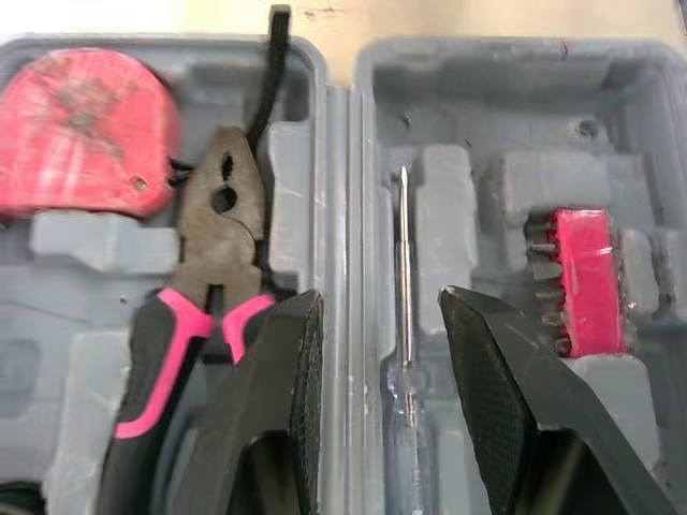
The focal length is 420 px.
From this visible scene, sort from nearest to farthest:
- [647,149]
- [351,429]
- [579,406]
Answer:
[579,406] < [351,429] < [647,149]

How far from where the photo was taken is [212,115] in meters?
0.15

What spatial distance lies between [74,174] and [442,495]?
15.4cm

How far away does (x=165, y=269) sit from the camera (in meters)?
0.13

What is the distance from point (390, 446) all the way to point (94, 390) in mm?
89

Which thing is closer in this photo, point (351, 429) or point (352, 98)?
point (351, 429)

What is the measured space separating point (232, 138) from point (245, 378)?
10.1 cm

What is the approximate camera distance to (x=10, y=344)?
0.431 ft

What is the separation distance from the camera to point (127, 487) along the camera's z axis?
116 mm

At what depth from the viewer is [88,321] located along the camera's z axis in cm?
13.3

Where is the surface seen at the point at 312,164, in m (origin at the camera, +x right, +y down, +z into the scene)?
(-0.011, -0.031, 0.140)

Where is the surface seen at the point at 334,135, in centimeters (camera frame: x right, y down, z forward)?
(-0.4, -4.2, 14.2)

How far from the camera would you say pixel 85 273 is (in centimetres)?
13.5

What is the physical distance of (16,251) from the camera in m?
0.14

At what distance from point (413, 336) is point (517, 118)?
0.296ft

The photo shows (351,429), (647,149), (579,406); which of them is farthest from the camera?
(647,149)

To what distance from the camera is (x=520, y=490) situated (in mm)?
63

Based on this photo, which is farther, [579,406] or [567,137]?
[567,137]

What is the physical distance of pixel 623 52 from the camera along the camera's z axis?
0.469ft

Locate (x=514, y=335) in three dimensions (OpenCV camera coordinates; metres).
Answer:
(0.029, 0.013, 0.072)

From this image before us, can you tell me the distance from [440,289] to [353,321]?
0.03m

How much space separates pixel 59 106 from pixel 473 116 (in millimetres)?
144
